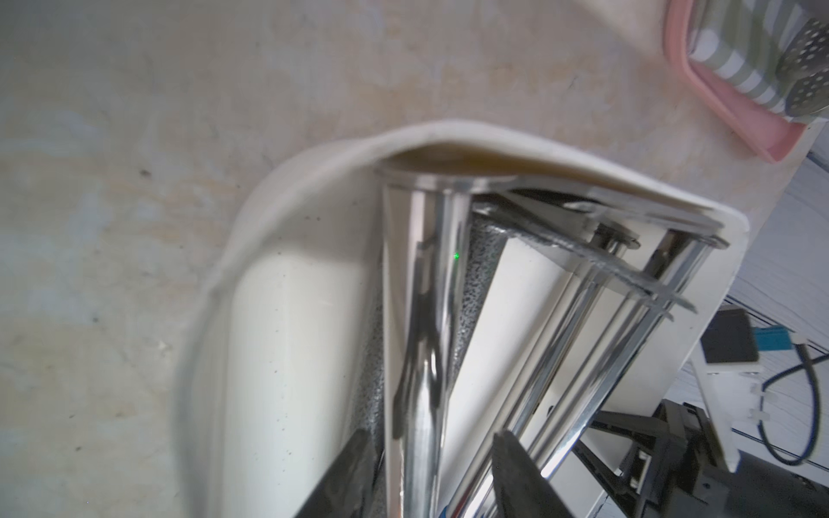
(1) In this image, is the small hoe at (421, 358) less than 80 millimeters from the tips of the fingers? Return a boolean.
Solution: true
